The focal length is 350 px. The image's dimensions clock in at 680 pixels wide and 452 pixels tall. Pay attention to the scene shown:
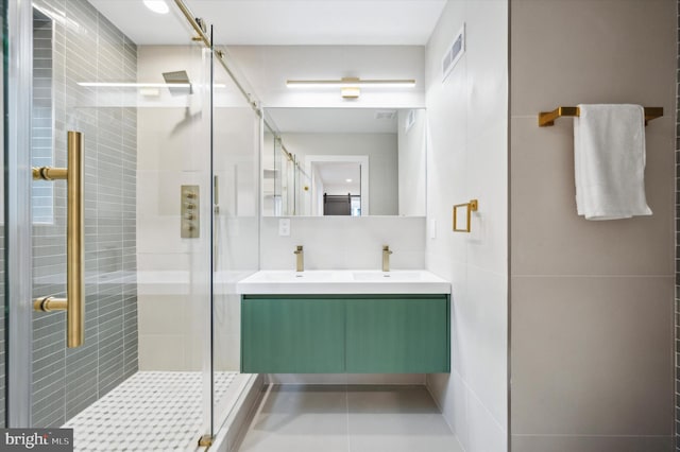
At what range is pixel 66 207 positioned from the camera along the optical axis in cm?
80

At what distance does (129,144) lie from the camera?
1.06 m

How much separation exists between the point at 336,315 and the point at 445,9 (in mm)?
1929

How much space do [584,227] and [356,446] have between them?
1525 mm

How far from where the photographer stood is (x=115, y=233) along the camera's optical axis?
1.02 meters

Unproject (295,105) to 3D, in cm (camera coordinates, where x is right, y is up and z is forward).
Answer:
(-32, 87, 252)

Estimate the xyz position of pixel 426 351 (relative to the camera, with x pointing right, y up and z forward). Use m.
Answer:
(0.50, -0.73, 2.02)

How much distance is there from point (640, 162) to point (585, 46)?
18.9 inches

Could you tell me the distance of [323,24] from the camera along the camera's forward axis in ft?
7.43

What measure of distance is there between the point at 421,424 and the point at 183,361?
1431 millimetres

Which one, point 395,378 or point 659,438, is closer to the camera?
point 659,438

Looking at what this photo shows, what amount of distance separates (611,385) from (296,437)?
151 cm

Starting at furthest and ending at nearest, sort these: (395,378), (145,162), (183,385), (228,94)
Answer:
(395,378)
(228,94)
(183,385)
(145,162)

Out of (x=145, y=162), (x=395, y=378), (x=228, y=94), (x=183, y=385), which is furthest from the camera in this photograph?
(x=395, y=378)

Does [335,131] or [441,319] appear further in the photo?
[335,131]

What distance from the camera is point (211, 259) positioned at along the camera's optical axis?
165 cm

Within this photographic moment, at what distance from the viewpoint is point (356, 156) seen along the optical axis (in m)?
2.57

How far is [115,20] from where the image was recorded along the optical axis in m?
1.05

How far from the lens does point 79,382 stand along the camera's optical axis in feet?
3.03

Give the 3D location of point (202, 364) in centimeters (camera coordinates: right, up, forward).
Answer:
(-61, -62, 155)

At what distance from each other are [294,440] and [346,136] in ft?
6.48

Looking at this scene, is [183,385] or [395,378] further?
[395,378]

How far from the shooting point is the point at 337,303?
2037 mm
